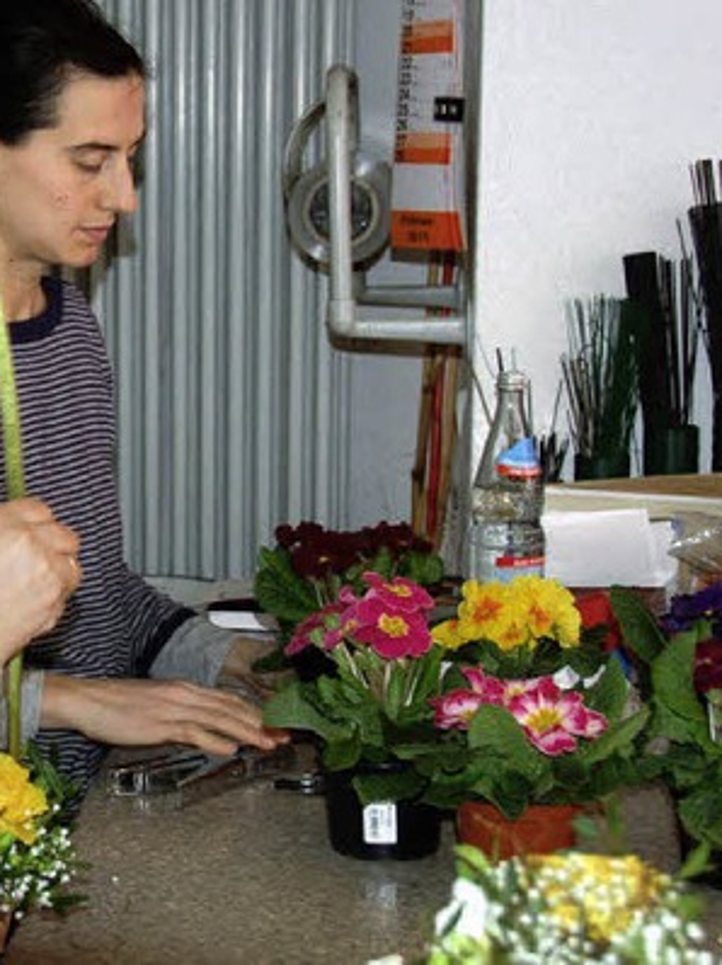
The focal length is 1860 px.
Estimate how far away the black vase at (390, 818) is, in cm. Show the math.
Edges: (321, 789), (440, 837)
Real span ~ 10.6 cm
Span in pixels = sqrt((440 - 321)**2 + (837 - 789)**2) = 128 px
Depth = focal length * real span / span in pixels = 1860 * 10.6 / 128 = 154.0 cm
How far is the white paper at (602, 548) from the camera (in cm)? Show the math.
Edges: (545, 563), (676, 563)
Real span ~ 14.0 cm
Span in pixels = 676 - 545 = 131 px
Depth = focal length * real span / span in pixels = 1860 * 14.0 / 131 = 198.8 cm
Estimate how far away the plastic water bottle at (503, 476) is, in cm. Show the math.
Edges: (508, 370), (507, 578)
Real span ~ 21.9 cm
Span in pixels = sqrt((508 - 507)**2 + (578 - 370)**2) = 208 px
Depth = focal length * real span / span in pixels = 1860 * 21.9 / 208 = 195.8 cm
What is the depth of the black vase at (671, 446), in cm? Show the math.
Edges: (643, 449), (699, 449)
Real span ~ 6.4 cm
Span in pixels = 699 - 643 = 56 px
Depth = focal length * real span / span in pixels = 1860 * 6.4 / 56 = 212.6 cm
